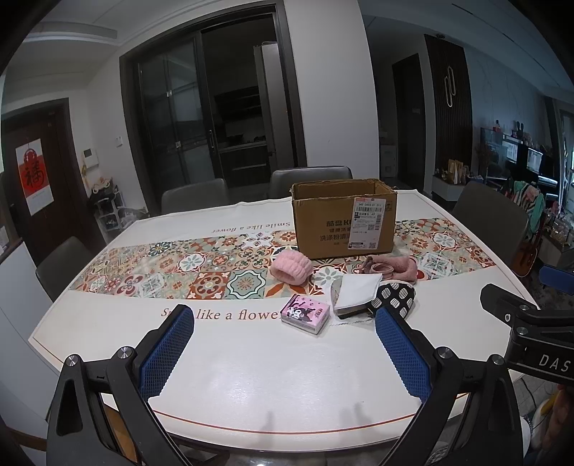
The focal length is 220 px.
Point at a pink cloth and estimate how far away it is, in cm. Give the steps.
Position in the image: (291, 267)
Edges: (277, 256), (306, 278)
Span in the image = sqrt((306 - 277)^2 + (278 - 256)^2) = 36 px
Real span ≈ 7.5 cm
Distance from the camera = focal length * real span / span in the image = 220 * 7.5 / 36 = 45.8 cm
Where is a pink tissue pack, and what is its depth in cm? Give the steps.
Position in the image: (305, 313)
Edges: (285, 305), (326, 321)
Span in the image = sqrt((326 - 285)^2 + (321 - 305)^2) = 44 px
Real span ≈ 7.6 cm
Distance from the camera = focal length * real span / span in the image = 220 * 7.6 / 44 = 38.0 cm
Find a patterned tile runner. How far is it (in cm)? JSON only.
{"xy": [218, 267], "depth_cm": 54.6}
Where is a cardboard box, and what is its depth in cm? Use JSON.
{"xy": [341, 217], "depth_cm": 46.2}
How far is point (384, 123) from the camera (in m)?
3.250
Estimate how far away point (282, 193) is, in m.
0.954
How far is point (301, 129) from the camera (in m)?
1.487
